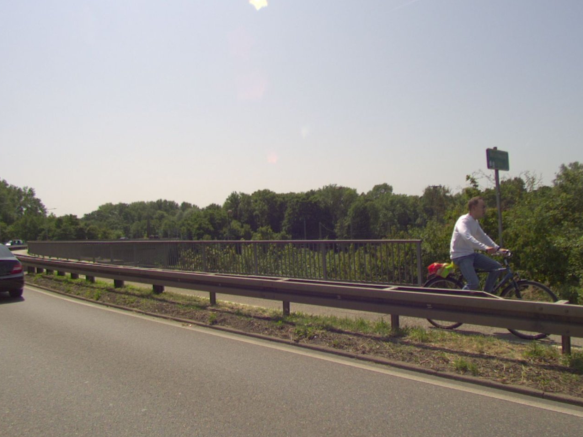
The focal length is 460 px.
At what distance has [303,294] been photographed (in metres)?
6.66

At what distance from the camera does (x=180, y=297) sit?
9.71 meters

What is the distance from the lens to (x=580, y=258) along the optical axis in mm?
7388

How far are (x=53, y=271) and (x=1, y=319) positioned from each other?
214 inches

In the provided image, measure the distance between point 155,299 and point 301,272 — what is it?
3322 millimetres

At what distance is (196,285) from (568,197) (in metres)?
6.80

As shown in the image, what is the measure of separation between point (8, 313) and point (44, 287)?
13.0ft

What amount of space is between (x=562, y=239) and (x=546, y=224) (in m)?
0.82

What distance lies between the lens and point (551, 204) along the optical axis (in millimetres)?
8424

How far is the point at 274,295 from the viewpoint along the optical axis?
6.99 metres

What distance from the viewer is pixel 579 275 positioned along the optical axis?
23.7 feet

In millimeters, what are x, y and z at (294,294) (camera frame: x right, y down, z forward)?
(45, 1096, 6789)

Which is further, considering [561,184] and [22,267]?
[22,267]

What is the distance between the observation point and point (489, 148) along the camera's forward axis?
7.79m

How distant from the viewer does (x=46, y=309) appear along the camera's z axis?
10048 millimetres

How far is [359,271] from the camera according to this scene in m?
10.3

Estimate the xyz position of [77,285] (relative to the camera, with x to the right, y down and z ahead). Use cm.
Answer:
(-596, 181, 1277)

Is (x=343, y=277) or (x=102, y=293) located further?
(x=102, y=293)

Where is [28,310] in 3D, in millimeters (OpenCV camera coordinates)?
(-5659, 1938, 9845)

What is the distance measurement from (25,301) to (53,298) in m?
0.94

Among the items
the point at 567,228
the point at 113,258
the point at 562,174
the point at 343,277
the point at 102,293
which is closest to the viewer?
the point at 567,228

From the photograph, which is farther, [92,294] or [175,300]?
[92,294]

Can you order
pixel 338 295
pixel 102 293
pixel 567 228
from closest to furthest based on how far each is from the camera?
1. pixel 338 295
2. pixel 567 228
3. pixel 102 293
